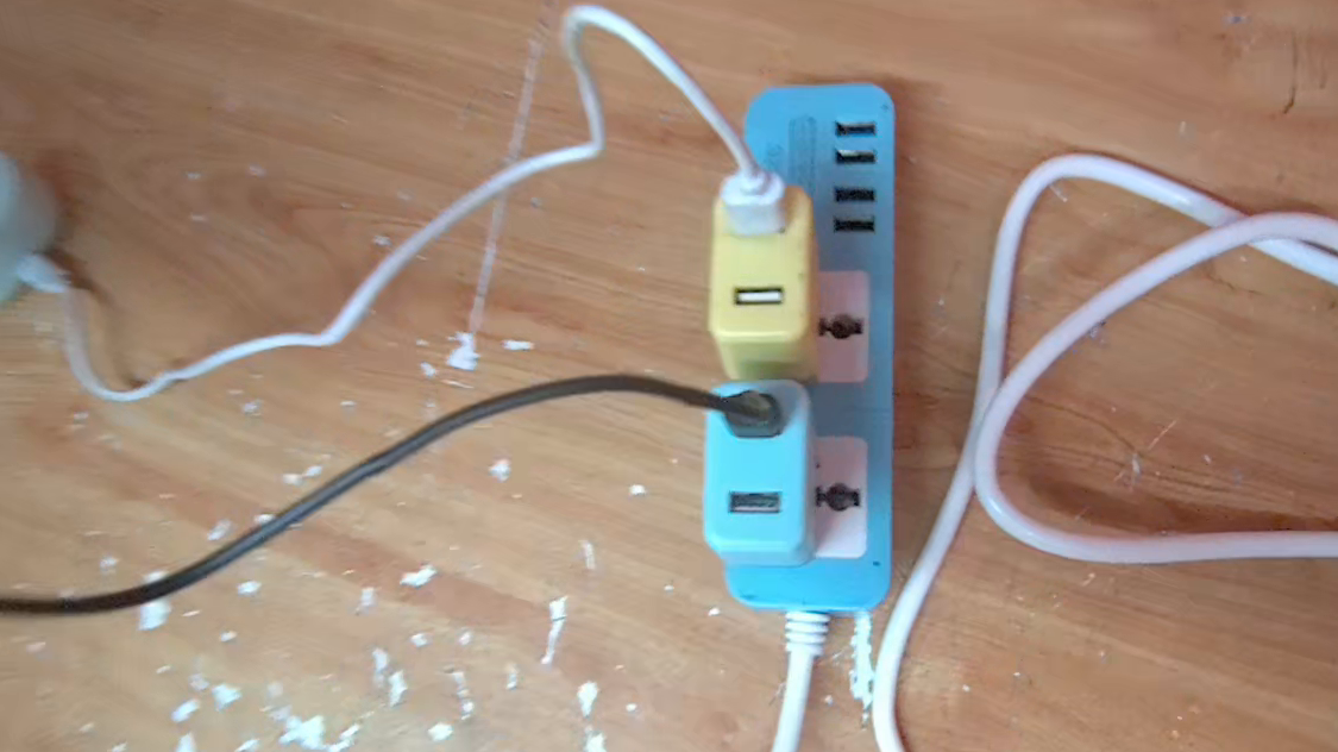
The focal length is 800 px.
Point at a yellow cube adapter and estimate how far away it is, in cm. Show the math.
Location: (762, 267)
Edge pixels: (710, 282), (815, 284)
Size in the image = sqrt((815 - 710)^2 + (284 - 282)^2) = 105 px
Physical size ≈ 2.7 cm
Distance = focal length * physical size / size in the image = 800 * 2.7 / 105 = 20.6 cm
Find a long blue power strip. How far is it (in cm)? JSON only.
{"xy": [817, 132], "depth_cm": 26.2}
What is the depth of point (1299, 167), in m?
0.270
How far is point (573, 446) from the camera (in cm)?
28.4
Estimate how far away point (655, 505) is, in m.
0.276
